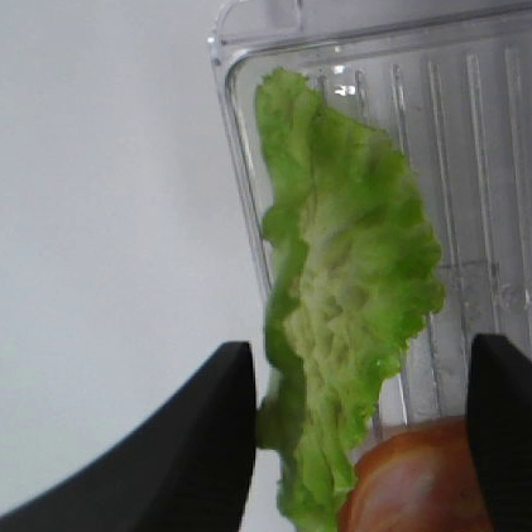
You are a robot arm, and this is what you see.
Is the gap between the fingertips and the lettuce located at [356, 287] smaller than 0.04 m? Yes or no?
no
